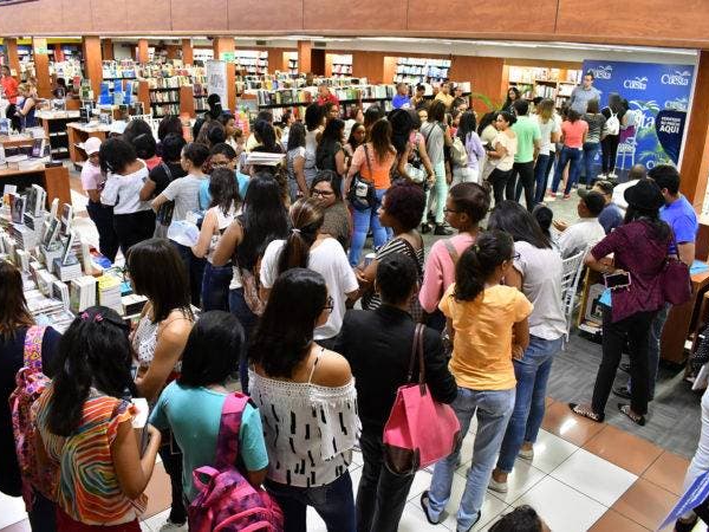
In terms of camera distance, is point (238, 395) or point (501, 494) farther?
point (501, 494)

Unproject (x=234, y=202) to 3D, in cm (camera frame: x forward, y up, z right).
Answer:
(363, 38, -73)

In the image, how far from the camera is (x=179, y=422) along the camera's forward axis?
6.02ft

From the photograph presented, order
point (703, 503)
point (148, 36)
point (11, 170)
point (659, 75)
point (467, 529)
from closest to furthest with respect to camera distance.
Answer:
point (703, 503) < point (467, 529) < point (11, 170) < point (659, 75) < point (148, 36)

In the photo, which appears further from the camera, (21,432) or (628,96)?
(628,96)

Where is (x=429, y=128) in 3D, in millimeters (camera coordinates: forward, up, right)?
(6474, 1482, 807)

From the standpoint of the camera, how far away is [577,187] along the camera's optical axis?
9789mm

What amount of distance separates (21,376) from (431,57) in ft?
50.8

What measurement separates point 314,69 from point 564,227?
13.3 meters

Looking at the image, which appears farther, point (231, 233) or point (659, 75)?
point (659, 75)

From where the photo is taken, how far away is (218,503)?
5.58 feet

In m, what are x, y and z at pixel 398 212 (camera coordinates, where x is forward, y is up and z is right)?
(3.00, 0.27, 0.22)

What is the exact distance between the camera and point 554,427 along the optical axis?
378 cm

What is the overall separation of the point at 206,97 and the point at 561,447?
35.3 ft

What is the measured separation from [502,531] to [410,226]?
1.83m

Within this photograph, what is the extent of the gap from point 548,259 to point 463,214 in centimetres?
45

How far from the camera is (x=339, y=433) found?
6.66 ft

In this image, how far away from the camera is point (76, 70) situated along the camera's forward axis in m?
18.0

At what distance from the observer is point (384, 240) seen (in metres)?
5.67

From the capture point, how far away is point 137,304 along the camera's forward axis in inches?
140

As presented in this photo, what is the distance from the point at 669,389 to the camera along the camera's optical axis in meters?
4.24

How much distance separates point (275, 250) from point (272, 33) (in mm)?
7485

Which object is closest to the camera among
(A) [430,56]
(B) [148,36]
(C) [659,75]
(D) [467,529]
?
(D) [467,529]
